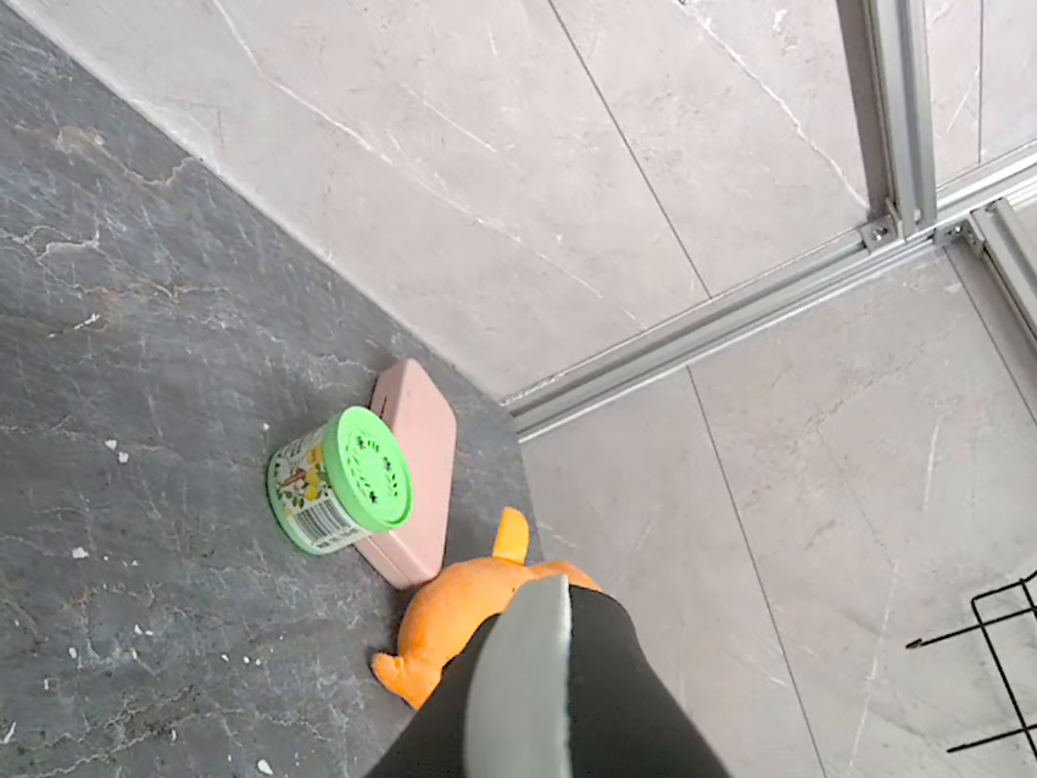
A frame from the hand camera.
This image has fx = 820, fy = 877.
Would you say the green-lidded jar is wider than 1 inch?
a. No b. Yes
b
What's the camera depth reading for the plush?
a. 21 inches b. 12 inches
a
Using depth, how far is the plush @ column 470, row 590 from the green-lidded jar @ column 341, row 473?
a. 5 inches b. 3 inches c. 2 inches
a
